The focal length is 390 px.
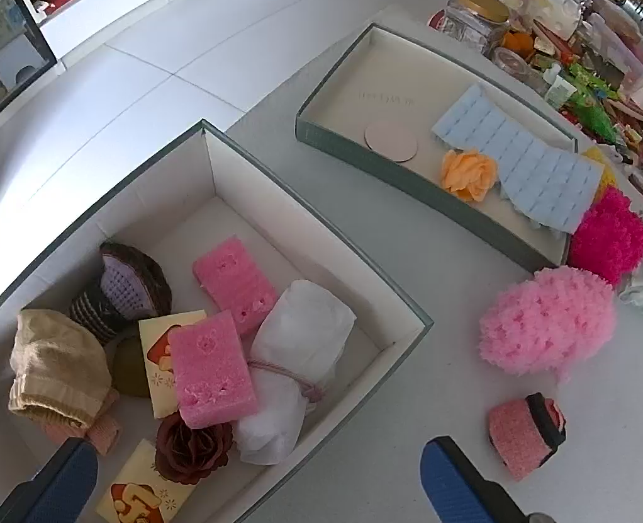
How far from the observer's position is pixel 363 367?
296 mm

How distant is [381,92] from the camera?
16.11 inches

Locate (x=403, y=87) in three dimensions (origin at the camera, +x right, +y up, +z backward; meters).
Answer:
(0.101, 0.204, -0.417)

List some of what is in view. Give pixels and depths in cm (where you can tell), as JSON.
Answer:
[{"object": "black band", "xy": [542, 423]}, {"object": "pink fluffy ball", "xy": [545, 319], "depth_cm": 26.0}, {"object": "beige knit hat", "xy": [57, 367], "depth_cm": 18.6}, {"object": "shallow green tray", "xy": [331, 108], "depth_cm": 38.8}, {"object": "deep white box", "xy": [318, 253], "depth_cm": 26.8}, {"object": "orange flower", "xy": [469, 171], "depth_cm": 33.9}]

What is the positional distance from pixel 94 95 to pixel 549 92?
4.254 feet

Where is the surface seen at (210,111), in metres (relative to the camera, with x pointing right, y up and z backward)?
(-0.309, 0.456, -1.065)

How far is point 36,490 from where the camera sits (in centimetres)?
6.0

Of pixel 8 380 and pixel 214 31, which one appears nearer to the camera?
pixel 8 380

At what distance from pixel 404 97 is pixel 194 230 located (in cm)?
27.6

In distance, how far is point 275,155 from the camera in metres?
0.36

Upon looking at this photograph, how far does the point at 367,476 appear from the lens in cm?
26.5

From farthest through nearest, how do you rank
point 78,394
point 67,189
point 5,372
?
1. point 67,189
2. point 5,372
3. point 78,394

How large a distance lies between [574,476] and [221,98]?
1.20 metres

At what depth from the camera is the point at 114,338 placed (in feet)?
0.88

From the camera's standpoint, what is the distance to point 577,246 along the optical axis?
0.33 meters

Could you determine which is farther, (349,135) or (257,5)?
(257,5)

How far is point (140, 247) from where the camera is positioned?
11.48 inches

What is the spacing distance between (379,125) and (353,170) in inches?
2.65
